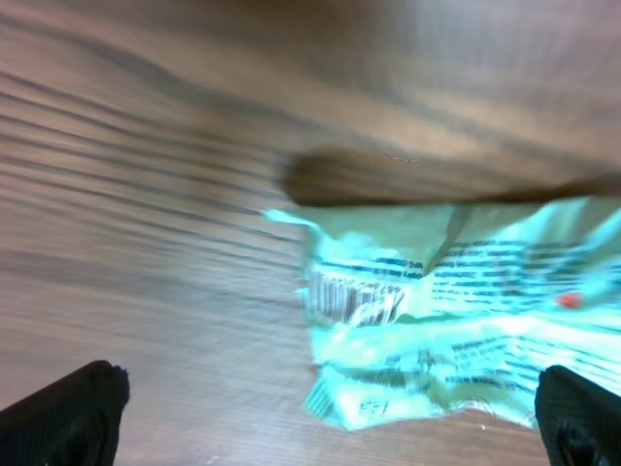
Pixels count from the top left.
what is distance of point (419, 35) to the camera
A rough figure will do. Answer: approximately 0.10 metres
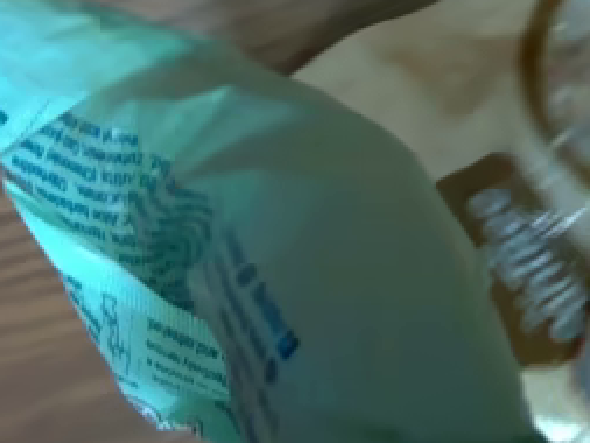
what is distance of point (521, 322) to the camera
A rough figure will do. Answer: approximately 0.21 metres
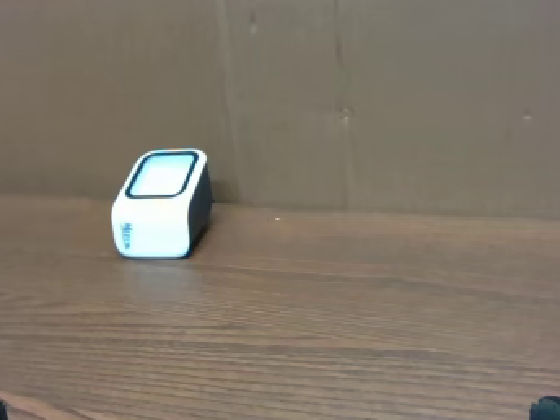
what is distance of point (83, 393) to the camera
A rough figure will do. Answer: approximately 0.39 metres
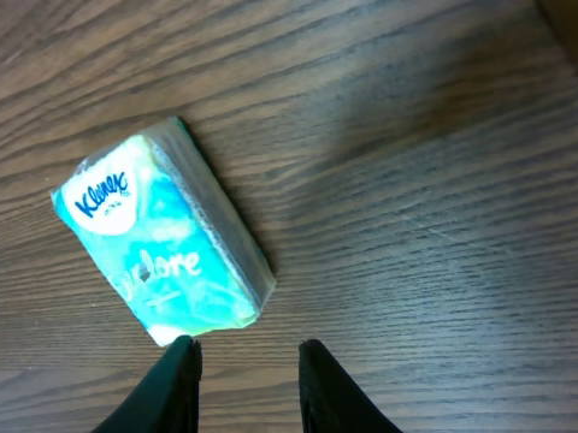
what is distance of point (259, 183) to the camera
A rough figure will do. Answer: approximately 0.14 metres
